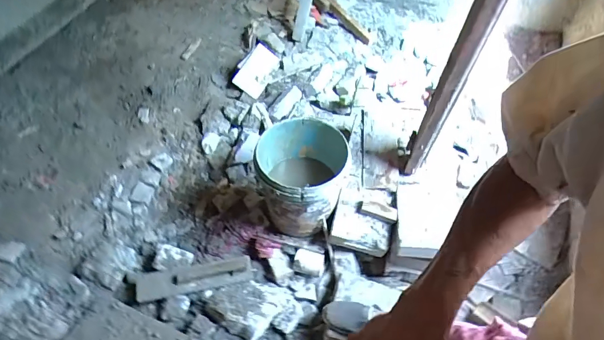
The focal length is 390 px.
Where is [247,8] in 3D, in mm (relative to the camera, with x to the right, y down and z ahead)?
(-385, -1134, 2735)

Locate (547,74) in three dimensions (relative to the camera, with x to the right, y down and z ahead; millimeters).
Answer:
(210, -82, 333)

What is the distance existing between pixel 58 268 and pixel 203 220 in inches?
22.04

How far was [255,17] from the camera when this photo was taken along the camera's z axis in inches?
103.83

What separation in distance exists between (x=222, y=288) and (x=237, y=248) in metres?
0.17

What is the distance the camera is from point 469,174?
5.936 ft

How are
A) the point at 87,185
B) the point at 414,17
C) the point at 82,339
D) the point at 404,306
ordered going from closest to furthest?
1. the point at 404,306
2. the point at 82,339
3. the point at 87,185
4. the point at 414,17

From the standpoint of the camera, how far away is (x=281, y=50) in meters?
2.32

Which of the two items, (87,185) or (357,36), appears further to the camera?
(357,36)

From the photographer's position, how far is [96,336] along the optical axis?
1287mm

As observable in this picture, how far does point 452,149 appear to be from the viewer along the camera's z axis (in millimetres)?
1851

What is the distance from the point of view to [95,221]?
1.61 m

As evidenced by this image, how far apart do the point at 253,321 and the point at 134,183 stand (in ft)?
2.69

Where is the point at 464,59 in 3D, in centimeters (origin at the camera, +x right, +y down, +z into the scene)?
(43.4, -29.5, 103.6)

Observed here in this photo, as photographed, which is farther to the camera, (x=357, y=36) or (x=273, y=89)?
(x=357, y=36)

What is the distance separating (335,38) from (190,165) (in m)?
1.33

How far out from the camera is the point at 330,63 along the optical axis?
2.23 metres

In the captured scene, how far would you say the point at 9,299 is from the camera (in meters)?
1.41

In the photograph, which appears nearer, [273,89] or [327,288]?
[327,288]

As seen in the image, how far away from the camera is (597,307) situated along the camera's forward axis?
12.02 inches

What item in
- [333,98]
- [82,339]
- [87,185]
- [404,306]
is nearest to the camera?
[404,306]

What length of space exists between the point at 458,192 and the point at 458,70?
831mm

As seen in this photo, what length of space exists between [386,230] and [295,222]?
32.8cm
